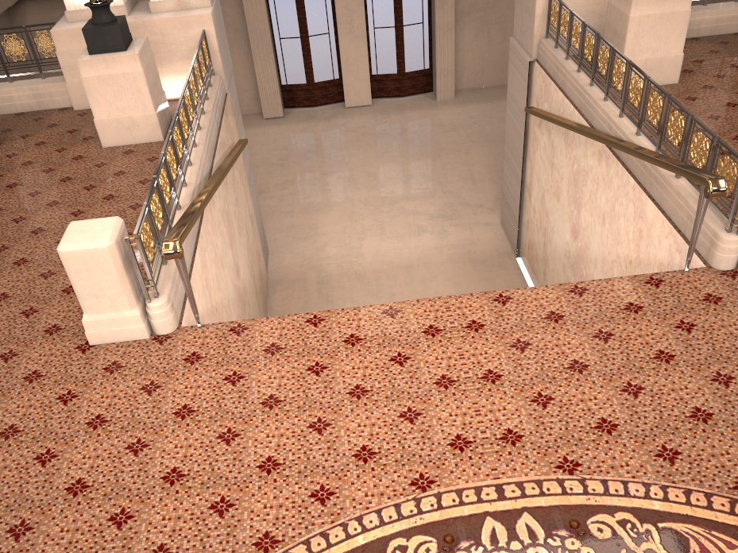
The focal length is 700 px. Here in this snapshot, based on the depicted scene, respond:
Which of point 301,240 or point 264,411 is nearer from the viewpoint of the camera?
point 264,411

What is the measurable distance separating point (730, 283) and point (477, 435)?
95.0 inches

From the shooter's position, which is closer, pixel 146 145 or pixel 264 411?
pixel 264 411

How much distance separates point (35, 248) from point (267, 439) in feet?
11.4

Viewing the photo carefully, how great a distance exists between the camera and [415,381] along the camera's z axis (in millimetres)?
4528

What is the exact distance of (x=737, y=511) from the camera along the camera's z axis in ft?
11.6

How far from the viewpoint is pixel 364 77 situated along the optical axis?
53.7 feet

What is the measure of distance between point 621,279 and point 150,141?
216 inches

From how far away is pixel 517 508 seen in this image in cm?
364

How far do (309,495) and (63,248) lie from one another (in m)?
2.39

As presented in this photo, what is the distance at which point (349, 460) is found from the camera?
401cm

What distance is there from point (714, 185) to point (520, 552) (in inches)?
113

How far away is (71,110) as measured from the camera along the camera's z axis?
30.5ft

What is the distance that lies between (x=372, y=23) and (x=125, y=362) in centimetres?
1287

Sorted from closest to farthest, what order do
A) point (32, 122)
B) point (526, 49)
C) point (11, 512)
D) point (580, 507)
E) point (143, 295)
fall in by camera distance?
point (580, 507) < point (11, 512) < point (143, 295) < point (32, 122) < point (526, 49)

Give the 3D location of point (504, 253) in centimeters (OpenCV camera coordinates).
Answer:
(213, -36, 1118)

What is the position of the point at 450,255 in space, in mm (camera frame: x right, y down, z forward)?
(1290, -324, 11258)

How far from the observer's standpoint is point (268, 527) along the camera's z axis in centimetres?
366

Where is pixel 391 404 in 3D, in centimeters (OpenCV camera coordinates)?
(14, 81, 437)

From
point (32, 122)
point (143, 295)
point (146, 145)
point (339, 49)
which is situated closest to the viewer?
point (143, 295)

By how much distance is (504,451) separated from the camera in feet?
13.0

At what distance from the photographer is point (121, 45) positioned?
25.5ft

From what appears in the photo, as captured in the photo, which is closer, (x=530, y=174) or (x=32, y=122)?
(x=32, y=122)
